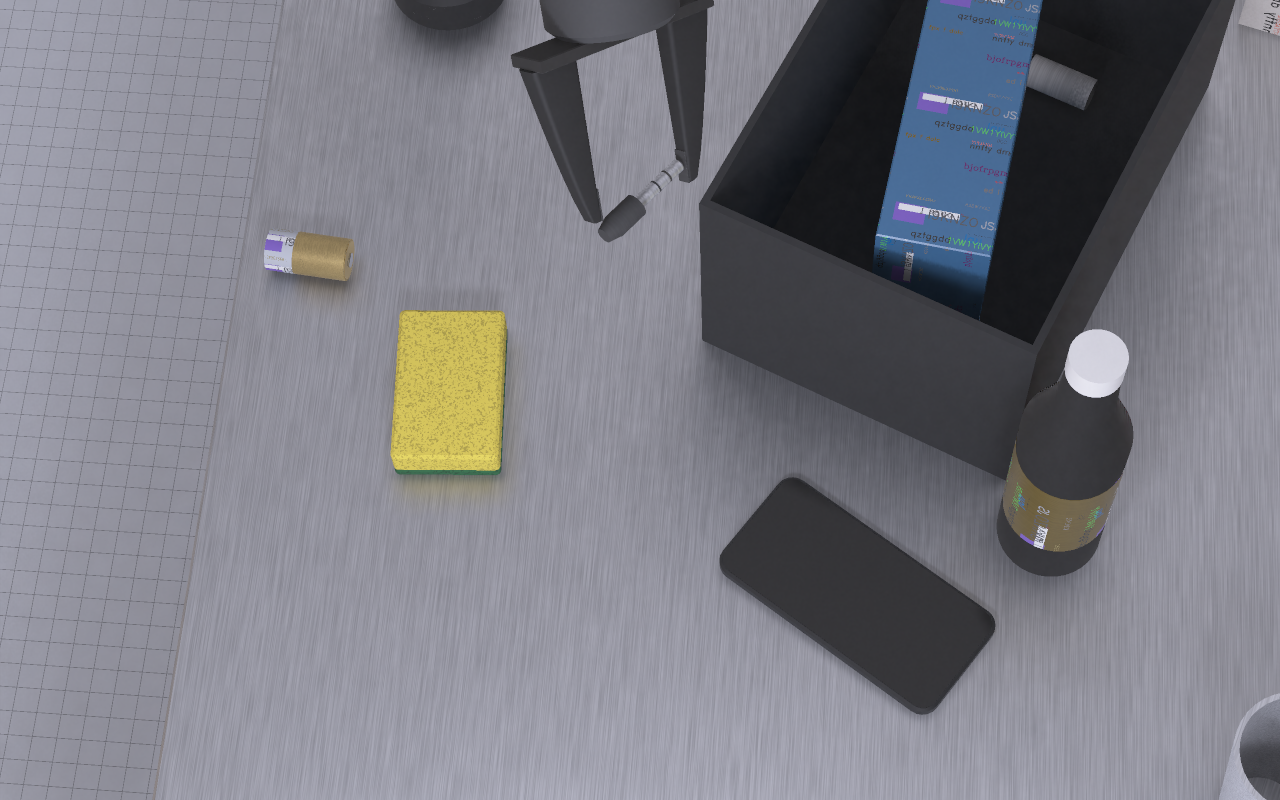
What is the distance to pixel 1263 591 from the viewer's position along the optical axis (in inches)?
59.62

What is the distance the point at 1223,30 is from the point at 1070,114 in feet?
0.37

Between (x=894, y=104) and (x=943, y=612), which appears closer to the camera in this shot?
(x=943, y=612)

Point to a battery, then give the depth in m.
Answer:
(309, 254), 1.597 m

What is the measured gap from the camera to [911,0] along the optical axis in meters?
1.68

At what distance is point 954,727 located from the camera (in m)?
1.49

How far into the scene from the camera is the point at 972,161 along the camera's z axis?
144.6 cm

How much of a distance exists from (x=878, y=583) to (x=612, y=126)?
34.5 centimetres

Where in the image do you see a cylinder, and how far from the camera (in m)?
(1061, 82), 1.633 m

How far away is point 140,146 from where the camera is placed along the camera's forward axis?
101.17 inches

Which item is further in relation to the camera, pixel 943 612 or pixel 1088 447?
pixel 943 612

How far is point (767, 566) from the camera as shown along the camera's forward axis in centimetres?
152.1

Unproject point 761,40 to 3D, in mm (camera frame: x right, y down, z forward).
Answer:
(77, -228, 1678)

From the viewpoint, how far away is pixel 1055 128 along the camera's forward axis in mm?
1641

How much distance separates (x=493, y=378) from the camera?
1.56 metres

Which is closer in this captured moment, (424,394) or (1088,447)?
(1088,447)

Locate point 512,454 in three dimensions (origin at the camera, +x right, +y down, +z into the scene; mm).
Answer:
(-75, 32, 1565)

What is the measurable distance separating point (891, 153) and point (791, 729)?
1.231 ft

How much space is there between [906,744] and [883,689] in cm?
3.3
